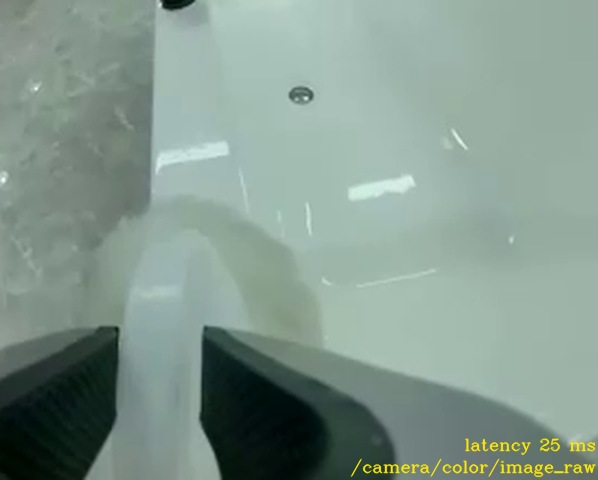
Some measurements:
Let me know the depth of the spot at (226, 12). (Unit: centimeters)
98.9 centimeters
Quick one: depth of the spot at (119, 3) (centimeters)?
124.5 centimeters
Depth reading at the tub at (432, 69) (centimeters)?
83.8 centimeters
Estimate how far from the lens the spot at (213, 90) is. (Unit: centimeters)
27.1 centimeters
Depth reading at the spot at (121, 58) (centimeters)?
105.9 centimeters
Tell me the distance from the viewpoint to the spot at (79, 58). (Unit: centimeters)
106.3 centimeters
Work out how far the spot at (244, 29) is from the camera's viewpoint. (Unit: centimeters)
95.7 centimeters
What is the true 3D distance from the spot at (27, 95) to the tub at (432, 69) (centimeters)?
148.8 centimeters
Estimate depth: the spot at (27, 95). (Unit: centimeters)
96.9 centimeters
